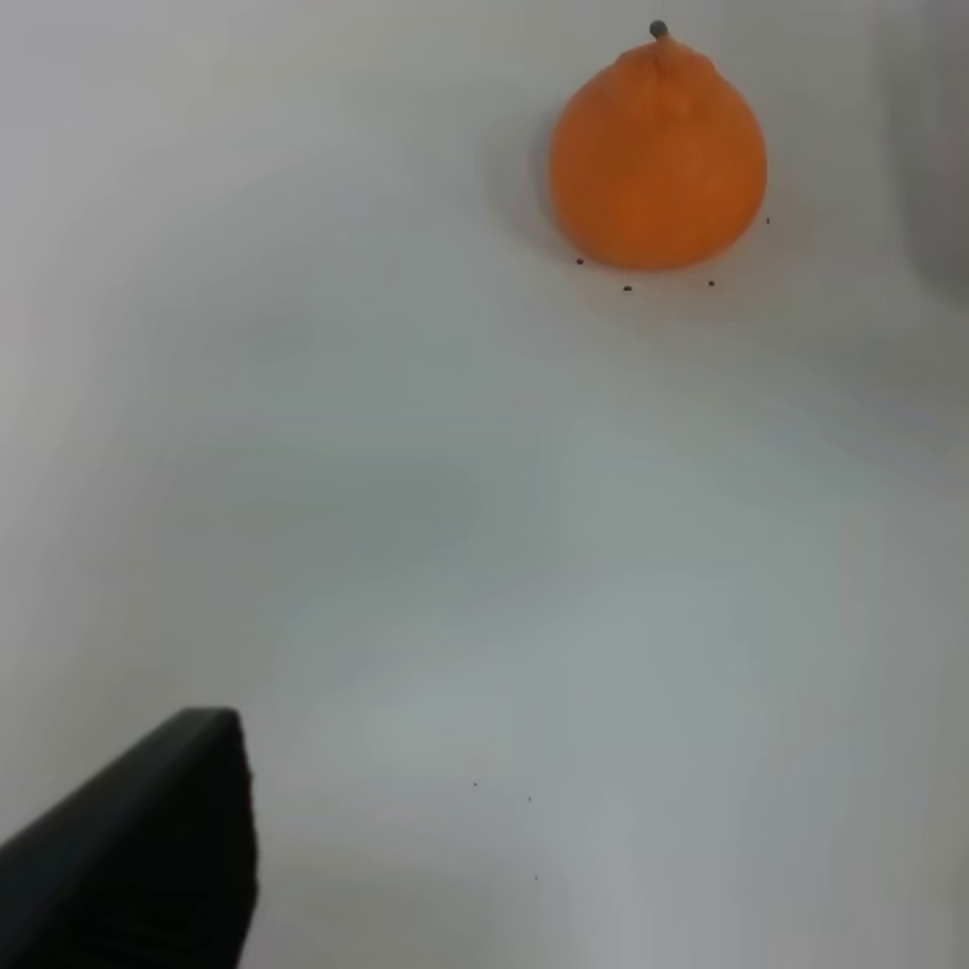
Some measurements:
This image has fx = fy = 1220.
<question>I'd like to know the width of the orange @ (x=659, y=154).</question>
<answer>8 centimetres.</answer>
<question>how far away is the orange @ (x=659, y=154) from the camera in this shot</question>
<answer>44 centimetres.</answer>
